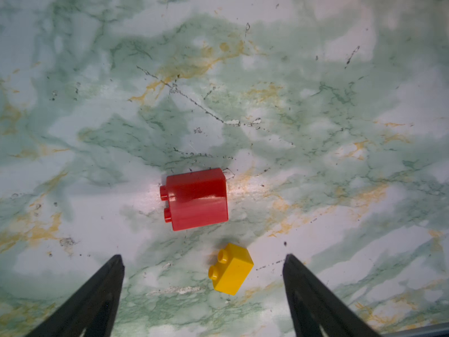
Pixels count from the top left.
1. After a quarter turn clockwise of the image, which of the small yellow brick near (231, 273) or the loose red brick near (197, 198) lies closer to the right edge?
The loose red brick
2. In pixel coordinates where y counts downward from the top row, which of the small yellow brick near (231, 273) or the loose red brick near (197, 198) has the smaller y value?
The loose red brick
